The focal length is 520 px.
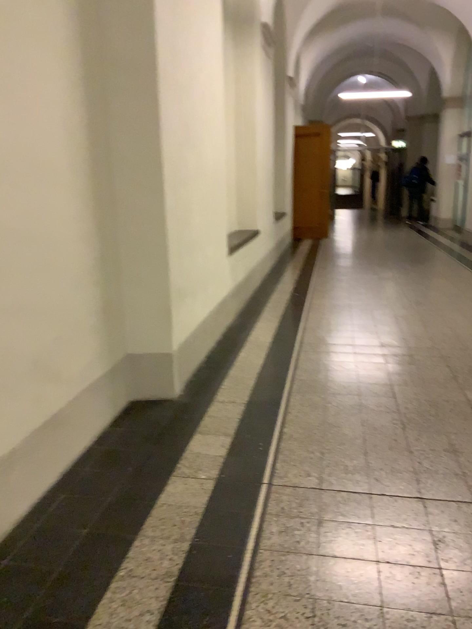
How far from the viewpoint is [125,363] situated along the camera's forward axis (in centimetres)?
301

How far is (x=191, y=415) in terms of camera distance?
2.93 metres

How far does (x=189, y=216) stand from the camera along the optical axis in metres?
3.40

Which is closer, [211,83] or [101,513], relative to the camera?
[101,513]

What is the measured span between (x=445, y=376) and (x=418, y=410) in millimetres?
694

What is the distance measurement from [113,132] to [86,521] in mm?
1932

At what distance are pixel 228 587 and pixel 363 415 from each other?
1.45m

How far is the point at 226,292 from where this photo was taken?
446cm

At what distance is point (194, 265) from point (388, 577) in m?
2.32

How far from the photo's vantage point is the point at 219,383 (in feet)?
11.1

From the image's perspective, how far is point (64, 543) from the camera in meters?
1.87

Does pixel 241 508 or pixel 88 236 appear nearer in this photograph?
pixel 241 508

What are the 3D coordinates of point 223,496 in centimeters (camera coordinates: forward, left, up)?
(215, 5, -78)

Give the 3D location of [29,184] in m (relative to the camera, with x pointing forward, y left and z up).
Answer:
(2.02, 0.79, 0.48)

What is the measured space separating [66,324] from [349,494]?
4.67ft

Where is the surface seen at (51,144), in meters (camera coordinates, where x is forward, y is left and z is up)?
(2.17, 0.76, 0.68)

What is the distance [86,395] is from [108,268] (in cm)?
69

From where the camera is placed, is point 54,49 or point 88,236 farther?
point 88,236

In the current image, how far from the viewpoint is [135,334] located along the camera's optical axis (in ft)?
9.84

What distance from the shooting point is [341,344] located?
4.09 metres

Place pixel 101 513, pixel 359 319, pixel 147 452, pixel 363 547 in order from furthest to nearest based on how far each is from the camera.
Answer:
pixel 359 319
pixel 147 452
pixel 101 513
pixel 363 547

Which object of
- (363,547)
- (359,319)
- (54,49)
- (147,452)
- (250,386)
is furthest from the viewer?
(359,319)

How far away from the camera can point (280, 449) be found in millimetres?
2518
